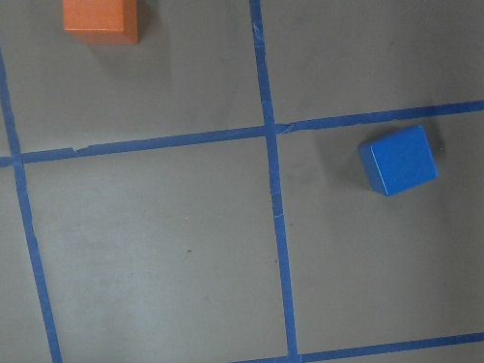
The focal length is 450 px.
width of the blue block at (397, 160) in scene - 2.3 in.
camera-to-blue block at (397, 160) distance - 15.5 in.
